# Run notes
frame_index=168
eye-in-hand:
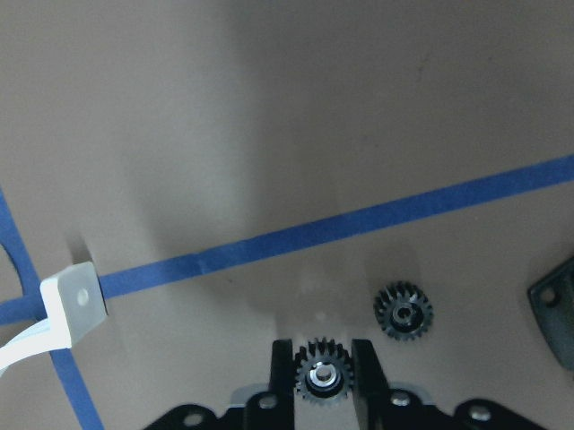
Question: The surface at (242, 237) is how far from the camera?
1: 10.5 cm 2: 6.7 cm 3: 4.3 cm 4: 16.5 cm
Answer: 4

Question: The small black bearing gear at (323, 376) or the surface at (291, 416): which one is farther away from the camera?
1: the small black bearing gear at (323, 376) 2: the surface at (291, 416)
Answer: 1

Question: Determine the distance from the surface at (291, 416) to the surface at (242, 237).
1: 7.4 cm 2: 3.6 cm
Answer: 1

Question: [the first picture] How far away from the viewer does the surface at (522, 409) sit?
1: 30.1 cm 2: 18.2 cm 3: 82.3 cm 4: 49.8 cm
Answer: 2

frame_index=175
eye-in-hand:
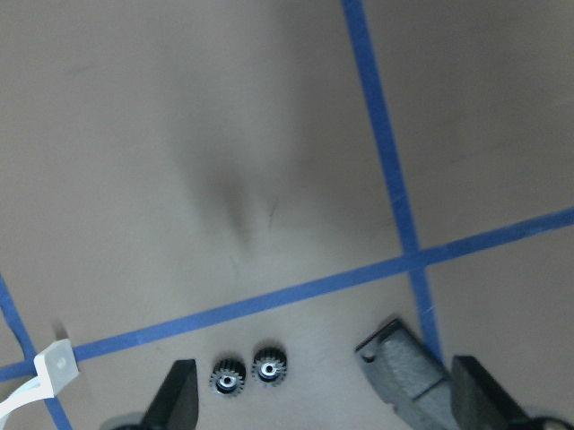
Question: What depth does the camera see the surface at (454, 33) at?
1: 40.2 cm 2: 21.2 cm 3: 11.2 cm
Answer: 2

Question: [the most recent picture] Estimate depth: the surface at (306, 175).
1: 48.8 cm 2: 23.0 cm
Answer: 2

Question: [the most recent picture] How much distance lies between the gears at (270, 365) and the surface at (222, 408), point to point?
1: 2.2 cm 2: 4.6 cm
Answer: 2

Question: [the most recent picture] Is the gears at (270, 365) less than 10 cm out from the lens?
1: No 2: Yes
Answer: 1

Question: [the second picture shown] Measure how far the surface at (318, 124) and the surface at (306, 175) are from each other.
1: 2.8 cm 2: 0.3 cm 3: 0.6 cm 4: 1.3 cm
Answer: 1

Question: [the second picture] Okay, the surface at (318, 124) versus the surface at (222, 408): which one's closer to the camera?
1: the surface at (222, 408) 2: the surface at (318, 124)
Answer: 2

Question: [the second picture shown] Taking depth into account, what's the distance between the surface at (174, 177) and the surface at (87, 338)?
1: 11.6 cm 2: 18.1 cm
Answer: 1

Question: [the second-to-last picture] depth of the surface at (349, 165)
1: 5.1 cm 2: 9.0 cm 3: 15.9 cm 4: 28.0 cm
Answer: 3

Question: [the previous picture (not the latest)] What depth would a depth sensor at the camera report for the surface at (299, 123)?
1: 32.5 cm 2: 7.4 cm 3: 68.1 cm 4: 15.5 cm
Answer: 4

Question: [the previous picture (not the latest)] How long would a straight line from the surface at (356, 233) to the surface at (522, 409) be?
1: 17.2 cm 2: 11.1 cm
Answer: 2

